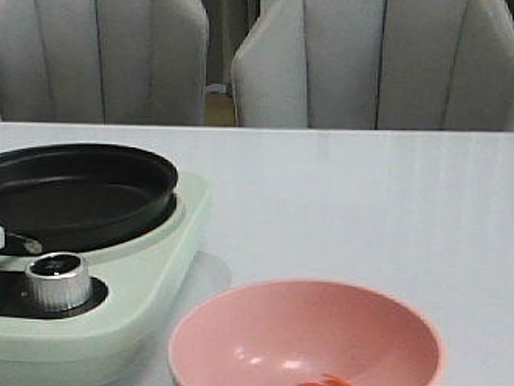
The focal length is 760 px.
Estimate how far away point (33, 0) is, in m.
1.677
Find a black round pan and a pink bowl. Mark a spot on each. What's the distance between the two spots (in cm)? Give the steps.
Black round pan: pixel (68, 197), depth ≈ 55.6 cm
Pink bowl: pixel (245, 349), depth ≈ 41.6 cm
Gap across the image ≈ 16.0 cm
Depth gap = 55.6 − 41.6 = 14.0 cm
Distance = √(gap across the image² + depth gap²) = √(16.0² + 14.0²) = 21.3 cm
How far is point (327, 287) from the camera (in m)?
0.423
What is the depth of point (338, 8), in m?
1.289
